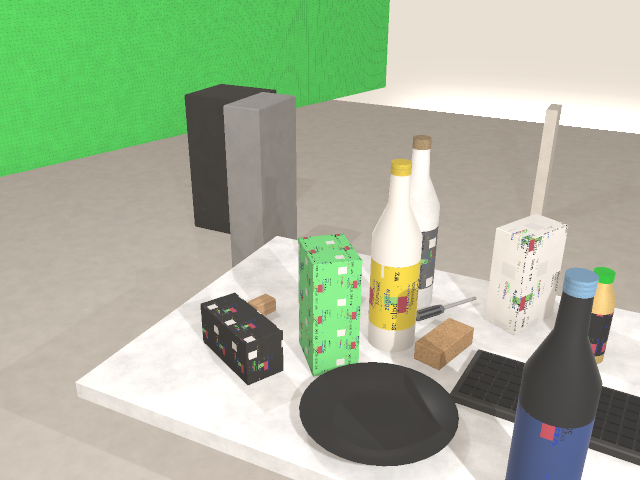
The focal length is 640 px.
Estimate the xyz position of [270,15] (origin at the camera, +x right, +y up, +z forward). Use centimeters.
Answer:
(-38.3, 173.6, 498.8)

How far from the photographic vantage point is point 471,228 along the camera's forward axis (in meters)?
3.145

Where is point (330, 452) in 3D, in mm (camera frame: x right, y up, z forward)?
(13, -269, 815)

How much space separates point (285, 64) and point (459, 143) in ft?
5.379

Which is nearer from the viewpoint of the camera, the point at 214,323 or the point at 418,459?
the point at 418,459

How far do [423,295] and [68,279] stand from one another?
1933mm

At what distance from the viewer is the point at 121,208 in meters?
3.357

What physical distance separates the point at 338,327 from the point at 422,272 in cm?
24.1

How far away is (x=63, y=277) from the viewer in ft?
8.705

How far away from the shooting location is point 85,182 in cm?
372.3

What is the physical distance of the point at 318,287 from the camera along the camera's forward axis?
89.9cm

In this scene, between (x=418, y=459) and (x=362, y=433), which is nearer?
(x=418, y=459)

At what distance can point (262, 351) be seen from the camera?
93.2 centimetres

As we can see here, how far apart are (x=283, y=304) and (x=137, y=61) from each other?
11.639 feet

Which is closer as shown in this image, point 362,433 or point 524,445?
point 524,445

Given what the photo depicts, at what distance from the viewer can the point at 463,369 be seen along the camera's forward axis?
97.8 cm

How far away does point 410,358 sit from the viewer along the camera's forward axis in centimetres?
100.3
